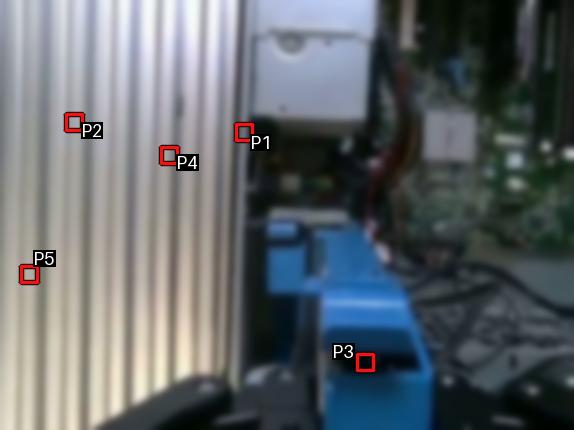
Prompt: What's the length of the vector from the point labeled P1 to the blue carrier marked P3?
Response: A string stretched from the point labeled P1 to the blue carrier marked P3 would measure 17.4 cm.

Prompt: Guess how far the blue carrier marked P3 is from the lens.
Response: From the lens, the blue carrier marked P3 is about 10.4 cm away.

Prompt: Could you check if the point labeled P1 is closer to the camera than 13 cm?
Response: no

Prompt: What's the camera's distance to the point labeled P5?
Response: The camera sees the point labeled P5 at a depth of 43.0 cm.

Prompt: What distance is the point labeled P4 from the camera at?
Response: Seen from the camera, the point labeled P4 lies at a depth of 42.4 cm.

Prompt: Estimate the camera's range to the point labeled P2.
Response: The distance between the camera and the point labeled P2 comes out to 42.2 cm.

